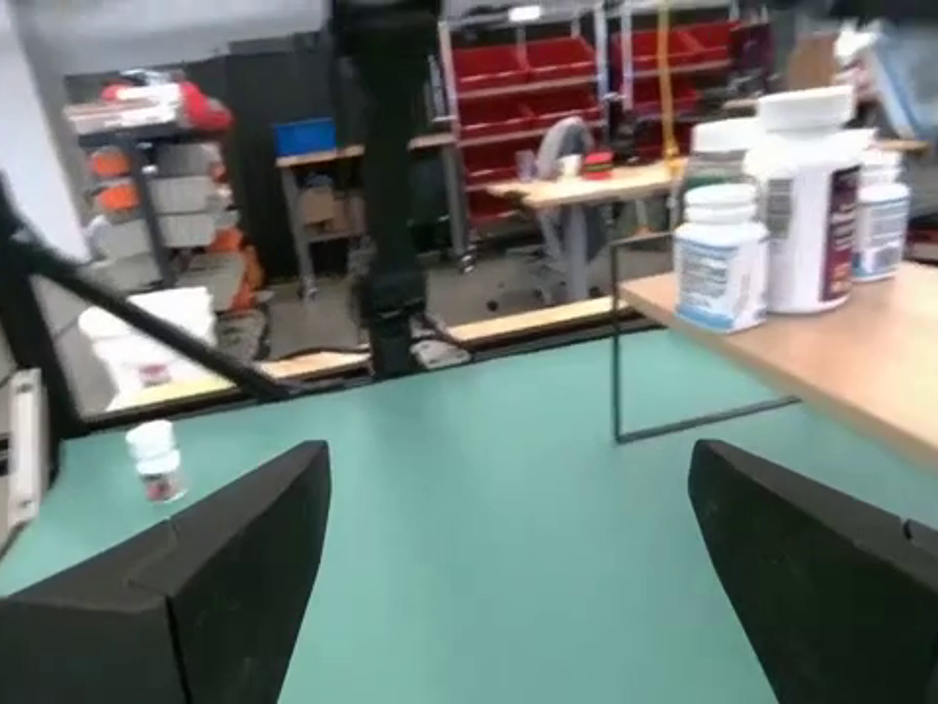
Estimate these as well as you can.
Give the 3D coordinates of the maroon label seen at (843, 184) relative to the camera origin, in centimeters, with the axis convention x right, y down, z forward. 22.9, -9.9, 36.3
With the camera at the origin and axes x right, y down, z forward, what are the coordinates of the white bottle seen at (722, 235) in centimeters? 16.0, -7.0, 36.9
